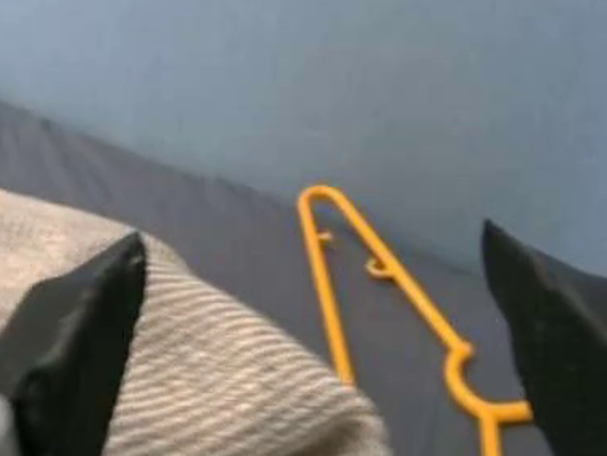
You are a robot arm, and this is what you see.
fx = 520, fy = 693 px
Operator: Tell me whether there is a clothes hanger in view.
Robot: Yes, there is a clothes hanger in view.
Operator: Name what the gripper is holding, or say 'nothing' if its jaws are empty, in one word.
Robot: Nothing
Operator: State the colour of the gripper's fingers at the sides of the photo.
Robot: The gripper's fingers are black.
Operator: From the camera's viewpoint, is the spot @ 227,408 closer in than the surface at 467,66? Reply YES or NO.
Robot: YES
